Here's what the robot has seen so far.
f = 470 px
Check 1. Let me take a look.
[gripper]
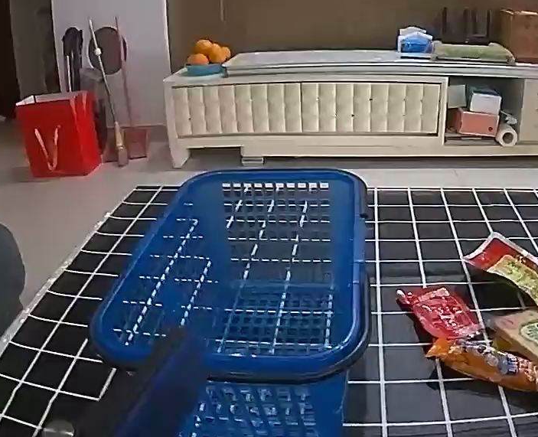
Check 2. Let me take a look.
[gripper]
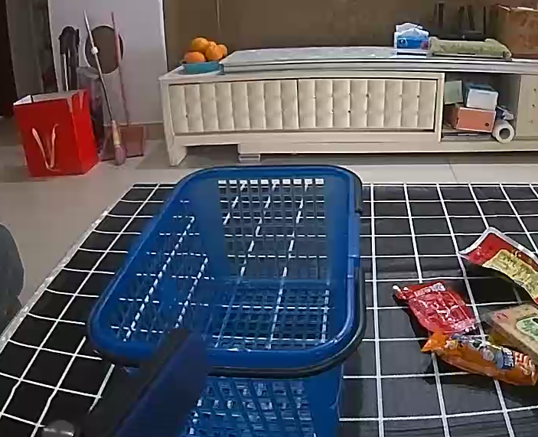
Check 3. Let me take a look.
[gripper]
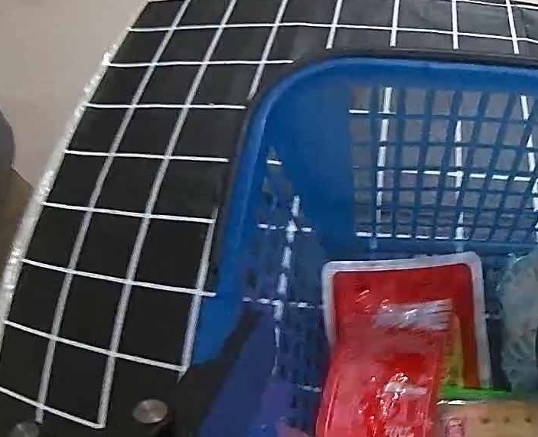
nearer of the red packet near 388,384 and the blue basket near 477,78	blue basket
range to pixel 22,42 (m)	1.3
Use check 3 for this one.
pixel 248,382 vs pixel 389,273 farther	pixel 389,273
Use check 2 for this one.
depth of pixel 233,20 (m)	2.1
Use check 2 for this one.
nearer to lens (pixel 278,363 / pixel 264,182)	pixel 278,363
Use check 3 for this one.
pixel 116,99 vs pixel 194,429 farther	pixel 116,99
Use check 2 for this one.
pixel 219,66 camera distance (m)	1.8
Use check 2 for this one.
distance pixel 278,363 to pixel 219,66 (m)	1.7
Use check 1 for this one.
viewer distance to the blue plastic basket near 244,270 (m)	0.5
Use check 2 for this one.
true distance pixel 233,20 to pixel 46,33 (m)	1.9
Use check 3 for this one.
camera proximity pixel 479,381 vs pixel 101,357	pixel 479,381
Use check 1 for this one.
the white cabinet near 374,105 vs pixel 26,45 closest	white cabinet near 374,105
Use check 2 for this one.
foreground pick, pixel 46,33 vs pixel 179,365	pixel 179,365
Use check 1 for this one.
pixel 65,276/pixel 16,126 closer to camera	pixel 65,276
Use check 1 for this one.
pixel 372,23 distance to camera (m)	1.9
